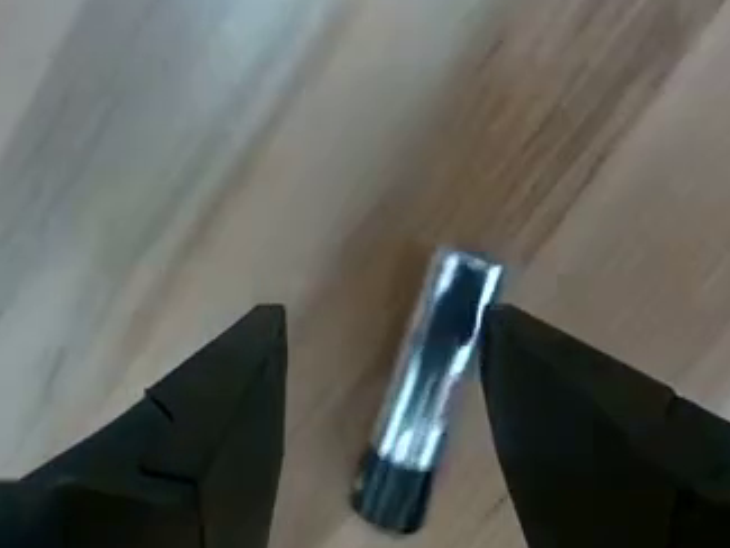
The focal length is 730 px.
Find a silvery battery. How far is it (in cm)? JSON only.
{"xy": [425, 385], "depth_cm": 12.3}
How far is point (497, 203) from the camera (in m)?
0.124
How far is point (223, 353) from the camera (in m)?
0.087
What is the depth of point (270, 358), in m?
0.087
